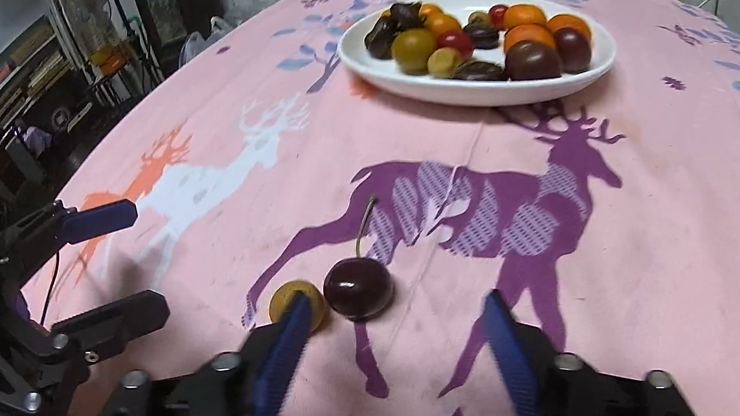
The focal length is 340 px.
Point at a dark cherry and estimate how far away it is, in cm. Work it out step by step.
Position in the image: (358, 286)
Edge pixels: (329, 271), (389, 304)
Span in the image = √((389 − 329)² + (304 − 271)²) = 68 px
Physical span ≈ 2.9 cm
Depth = focal length × physical span ÷ span in the image = 340 × 2.9 ÷ 68 = 14.5 cm
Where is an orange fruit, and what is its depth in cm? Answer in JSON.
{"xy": [516, 15], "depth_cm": 27.2}
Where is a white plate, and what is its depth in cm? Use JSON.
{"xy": [383, 74], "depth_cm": 21.4}
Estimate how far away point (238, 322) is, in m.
0.15
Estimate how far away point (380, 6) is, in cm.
43.0
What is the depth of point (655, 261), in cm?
13.1
